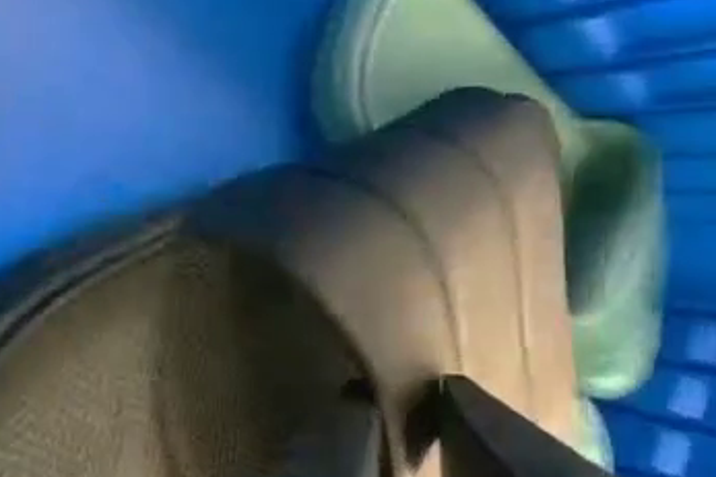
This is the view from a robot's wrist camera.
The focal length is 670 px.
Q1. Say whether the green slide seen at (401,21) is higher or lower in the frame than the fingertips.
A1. Higher.

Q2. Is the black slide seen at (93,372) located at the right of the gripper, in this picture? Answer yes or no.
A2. No.

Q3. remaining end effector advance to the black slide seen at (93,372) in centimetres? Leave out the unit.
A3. 4.2

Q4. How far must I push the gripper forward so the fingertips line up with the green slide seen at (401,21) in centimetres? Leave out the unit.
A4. 15.4

